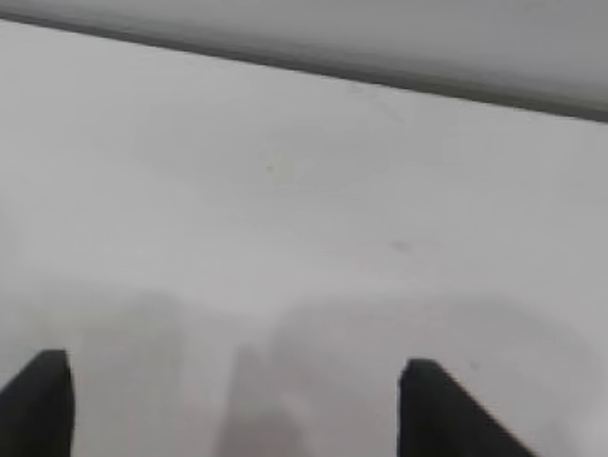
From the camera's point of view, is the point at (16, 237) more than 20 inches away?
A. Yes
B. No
B.
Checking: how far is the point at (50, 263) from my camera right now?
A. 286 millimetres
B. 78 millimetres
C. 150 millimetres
A.
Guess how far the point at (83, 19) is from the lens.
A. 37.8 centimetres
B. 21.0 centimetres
A.
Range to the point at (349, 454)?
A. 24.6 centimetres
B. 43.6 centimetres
A.
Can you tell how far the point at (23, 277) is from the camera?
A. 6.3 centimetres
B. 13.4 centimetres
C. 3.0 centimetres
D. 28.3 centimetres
D.
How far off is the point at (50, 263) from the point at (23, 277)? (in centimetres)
1.0 centimetres
